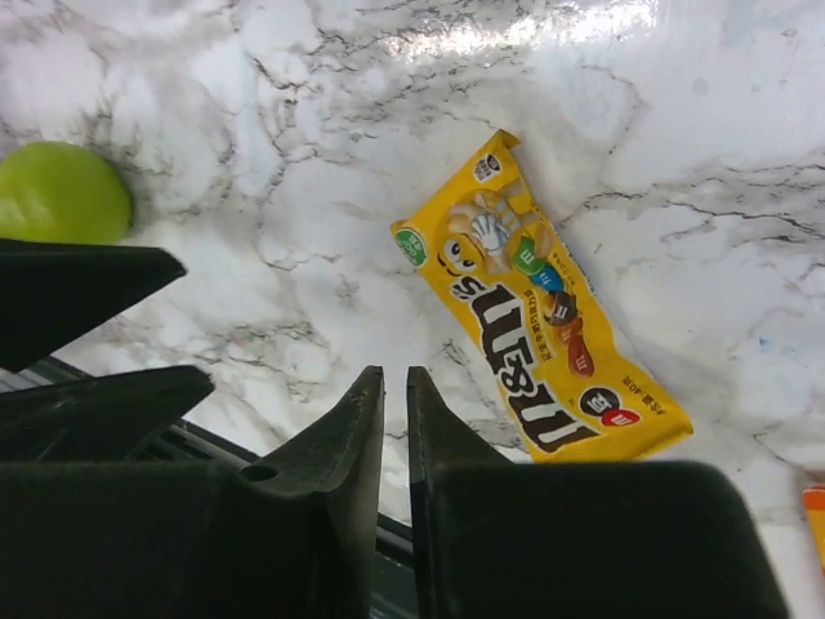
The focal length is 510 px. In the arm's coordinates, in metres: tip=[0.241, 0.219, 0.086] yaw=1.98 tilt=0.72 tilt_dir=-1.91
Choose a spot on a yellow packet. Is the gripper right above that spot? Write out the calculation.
Yellow packet: pixel (482, 244)
Going straight down, the gripper lands at: (475, 317)
Error right in the picture ≈ 0.003 m
Error up in the picture ≈ 0.029 m
Picture right, in the arm's axes = (cos(yaw), sin(yaw)) = (cos(1.98), sin(1.98)) = (-0.398, 0.917)
Picture up, in the arm's axes = (-sin(yaw), cos(yaw)) = (-0.917, -0.398)
Move = error right · picture right + error up · picture up = 0.003 · (-0.398, 0.917) + 0.029 · (-0.917, -0.398) = (-0.028, -0.009) m
New position = tip + move = (0.241, 0.219) + (-0.028, -0.009) = (0.213, 0.210) m
Length of the move = √((-0.028)² + (-0.009)²) = 0.029 m
Lined up (within 0.02 m)? 0.029 ≥ 0.02, so no
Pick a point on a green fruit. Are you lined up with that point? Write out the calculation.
Green fruit: pixel (65, 194)
Going straight down, the gripper lands at: (475, 317)
Error right in the picture ≈ -0.241 m
Error up in the picture ≈ 0.030 m
Picture right, in the arm's axes = (cos(yaw), sin(yaw)) = (cos(1.98), sin(1.98)) = (-0.398, 0.917)
Picture up, in the arm's axes = (-sin(yaw), cos(yaw)) = (-0.917, -0.398)
Move = error right · picture right + error up · picture up = -0.241 · (-0.398, 0.917) + 0.030 · (-0.917, -0.398) = (0.068, -0.233) m
New position = tip + move = (0.241, 0.219) + (0.068, -0.233) = (0.309, -0.014) m
Length of the move = √(0.068² + (-0.233)²) = 0.243 m
Lined up (within 0.02 m)? 0.243 ≥ 0.02, so no
